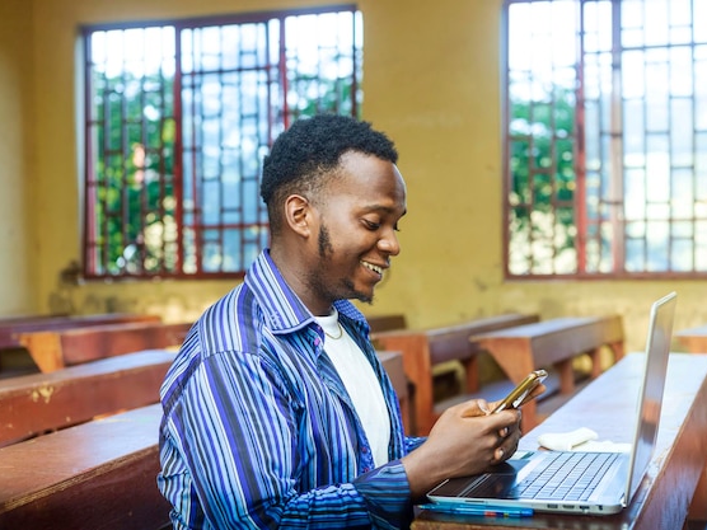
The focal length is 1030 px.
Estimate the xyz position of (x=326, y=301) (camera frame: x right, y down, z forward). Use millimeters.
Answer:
(-45, 61, 1717)

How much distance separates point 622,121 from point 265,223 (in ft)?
8.09

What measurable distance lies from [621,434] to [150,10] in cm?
600

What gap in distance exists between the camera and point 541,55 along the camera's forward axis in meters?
6.67

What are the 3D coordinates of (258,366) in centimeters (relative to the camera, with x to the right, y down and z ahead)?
(-13, 14, 147)

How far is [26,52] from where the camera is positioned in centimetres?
744

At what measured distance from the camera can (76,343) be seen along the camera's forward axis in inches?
189

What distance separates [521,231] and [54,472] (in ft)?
17.4

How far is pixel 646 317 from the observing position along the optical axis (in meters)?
6.44

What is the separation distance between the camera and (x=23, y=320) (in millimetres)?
6526

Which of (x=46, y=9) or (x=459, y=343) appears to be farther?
(x=46, y=9)

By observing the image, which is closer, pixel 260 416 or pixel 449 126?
pixel 260 416

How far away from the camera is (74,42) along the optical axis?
7490mm

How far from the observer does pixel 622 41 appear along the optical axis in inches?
256

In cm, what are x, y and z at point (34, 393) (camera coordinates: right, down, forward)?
(-86, 35, 281)

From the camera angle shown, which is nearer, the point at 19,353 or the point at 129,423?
the point at 129,423

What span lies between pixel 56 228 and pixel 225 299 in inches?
246

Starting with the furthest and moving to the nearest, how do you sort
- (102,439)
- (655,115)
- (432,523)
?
(655,115), (102,439), (432,523)

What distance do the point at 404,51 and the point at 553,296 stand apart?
6.18 ft

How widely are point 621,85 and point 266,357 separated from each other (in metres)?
5.46

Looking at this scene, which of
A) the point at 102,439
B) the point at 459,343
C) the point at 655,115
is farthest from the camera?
the point at 655,115

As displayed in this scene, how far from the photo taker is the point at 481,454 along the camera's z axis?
1.50m

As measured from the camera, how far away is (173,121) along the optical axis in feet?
24.1
